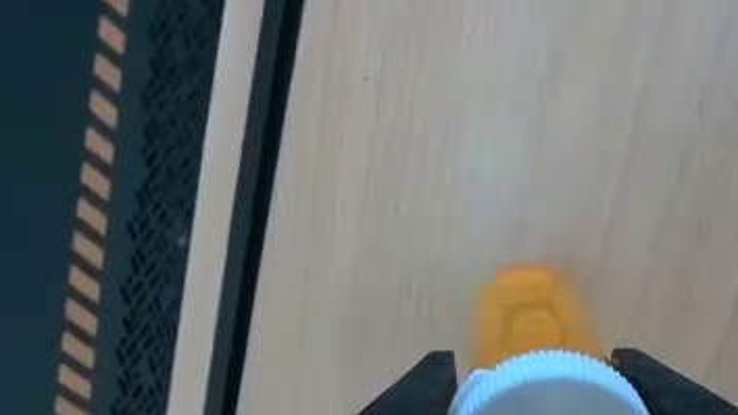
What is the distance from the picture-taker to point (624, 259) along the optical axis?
13.9cm

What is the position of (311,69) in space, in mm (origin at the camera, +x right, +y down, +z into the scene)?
(-13, -32, 165)

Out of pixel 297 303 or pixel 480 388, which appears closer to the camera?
pixel 480 388

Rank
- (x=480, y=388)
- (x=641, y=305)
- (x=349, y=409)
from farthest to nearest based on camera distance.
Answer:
(x=349, y=409), (x=641, y=305), (x=480, y=388)

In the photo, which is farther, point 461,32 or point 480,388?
point 461,32

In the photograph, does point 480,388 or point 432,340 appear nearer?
point 480,388

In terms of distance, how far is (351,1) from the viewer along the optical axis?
0.161 metres

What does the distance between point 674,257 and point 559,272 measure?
0.080 feet

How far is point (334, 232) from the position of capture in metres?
0.163

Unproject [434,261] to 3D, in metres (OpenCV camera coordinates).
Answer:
(0.015, 0.013, 0.154)

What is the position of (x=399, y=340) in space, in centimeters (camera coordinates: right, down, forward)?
(0.7, 3.1, 15.7)

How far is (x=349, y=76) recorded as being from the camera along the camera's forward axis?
0.529ft

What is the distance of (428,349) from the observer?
155mm

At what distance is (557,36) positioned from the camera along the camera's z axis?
0.471 ft

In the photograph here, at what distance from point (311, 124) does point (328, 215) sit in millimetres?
22

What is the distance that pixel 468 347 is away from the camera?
5.96 inches

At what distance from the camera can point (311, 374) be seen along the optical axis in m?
0.166

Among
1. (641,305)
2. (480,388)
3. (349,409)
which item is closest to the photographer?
(480,388)

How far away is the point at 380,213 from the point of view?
0.159m

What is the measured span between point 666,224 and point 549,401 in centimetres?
7.7

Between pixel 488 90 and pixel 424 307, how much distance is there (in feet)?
0.167

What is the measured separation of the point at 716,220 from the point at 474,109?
5.7 centimetres
